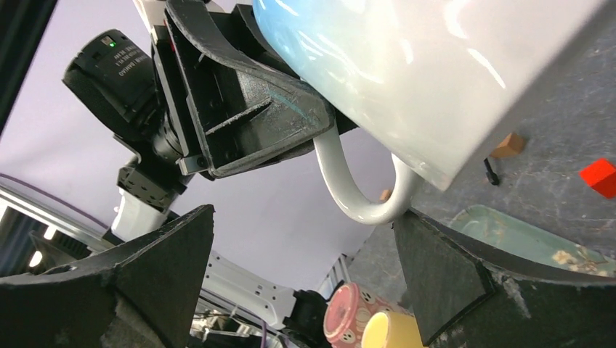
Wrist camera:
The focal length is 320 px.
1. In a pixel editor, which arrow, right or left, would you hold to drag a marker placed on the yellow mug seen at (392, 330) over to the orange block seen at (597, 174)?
right
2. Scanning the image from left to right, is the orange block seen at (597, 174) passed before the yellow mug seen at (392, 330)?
no
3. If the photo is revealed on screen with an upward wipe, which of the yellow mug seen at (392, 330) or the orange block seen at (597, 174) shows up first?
the yellow mug
